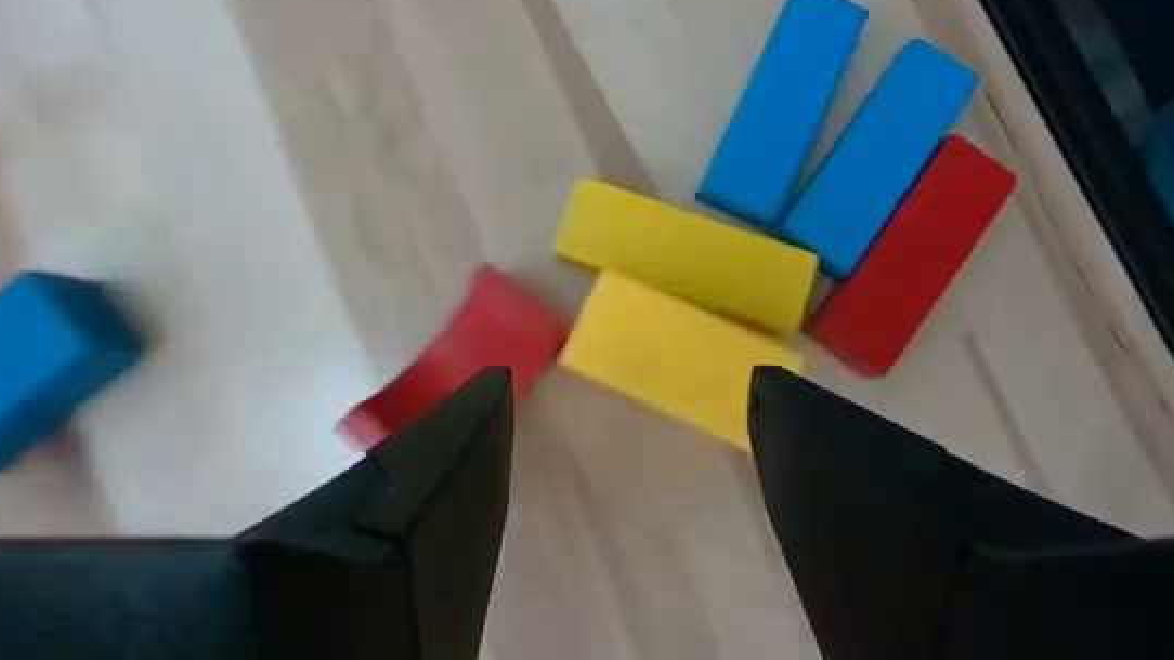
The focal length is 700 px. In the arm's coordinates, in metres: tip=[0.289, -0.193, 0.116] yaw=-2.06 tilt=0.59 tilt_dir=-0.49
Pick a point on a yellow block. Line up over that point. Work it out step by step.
Yellow block: pixel (670, 351)
Spot straight below the gripper: (599, 424)
Offset right in the picture: about 0.018 m
Offset up in the picture: about 0.017 m
Picture right, in the arm's axes = (cos(yaw), sin(yaw)) = (cos(-2.06), sin(-2.06)) = (-0.470, -0.883)
Picture up, in the arm's axes = (-sin(yaw), cos(yaw)) = (0.883, -0.470)
Move = offset right * picture right + offset up * picture up = 0.018 * (-0.470, -0.883) + 0.017 * (0.883, -0.470) = (0.007, -0.024) m
New position = tip + move = (0.289, -0.193) + (0.007, -0.024) = (0.296, -0.217) m
Distance to move = sqrt(0.007^2 + (-0.024)^2) = 0.025 m
Lined up already (within 0.02 m)? 0.025 >= 0.02, so no
